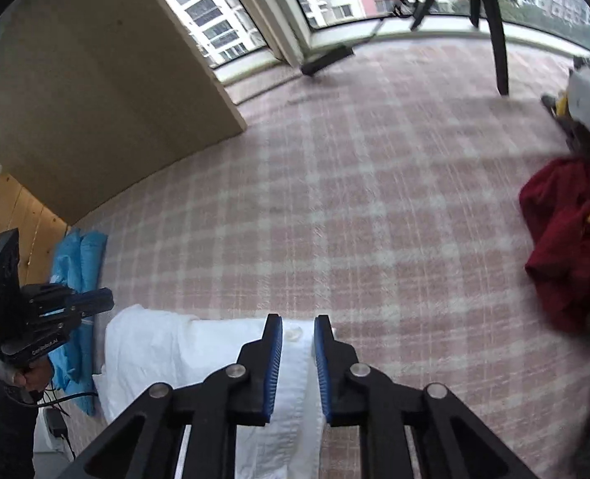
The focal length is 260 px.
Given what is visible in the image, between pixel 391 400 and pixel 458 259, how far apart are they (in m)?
0.124

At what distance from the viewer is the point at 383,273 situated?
0.165 metres

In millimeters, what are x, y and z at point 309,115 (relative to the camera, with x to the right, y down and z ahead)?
(14, -123, 235)

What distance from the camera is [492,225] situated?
0.142m

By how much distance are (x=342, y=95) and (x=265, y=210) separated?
0.142 metres

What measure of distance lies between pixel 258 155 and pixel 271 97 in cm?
8.9

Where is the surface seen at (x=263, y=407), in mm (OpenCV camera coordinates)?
(-9, 48, 63)

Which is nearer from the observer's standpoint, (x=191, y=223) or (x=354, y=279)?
(x=354, y=279)

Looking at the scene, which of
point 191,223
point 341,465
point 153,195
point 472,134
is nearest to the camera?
point 341,465

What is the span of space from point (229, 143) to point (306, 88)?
106mm

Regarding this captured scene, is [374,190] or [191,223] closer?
[374,190]

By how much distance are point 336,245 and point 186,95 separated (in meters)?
0.235

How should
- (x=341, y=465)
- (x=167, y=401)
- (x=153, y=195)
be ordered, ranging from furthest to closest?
1. (x=153, y=195)
2. (x=341, y=465)
3. (x=167, y=401)

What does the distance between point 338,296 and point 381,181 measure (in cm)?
9.2

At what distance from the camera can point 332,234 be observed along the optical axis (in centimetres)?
18.8

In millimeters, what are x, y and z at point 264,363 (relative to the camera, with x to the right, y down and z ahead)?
(-11, 43, 81)

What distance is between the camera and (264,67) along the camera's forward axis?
0.986ft

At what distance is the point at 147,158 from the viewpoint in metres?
0.323

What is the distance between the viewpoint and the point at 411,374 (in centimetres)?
13.6

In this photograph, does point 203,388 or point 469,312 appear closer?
point 203,388

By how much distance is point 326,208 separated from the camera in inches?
7.75

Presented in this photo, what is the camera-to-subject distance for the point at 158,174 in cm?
31.6

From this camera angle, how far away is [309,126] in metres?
0.231
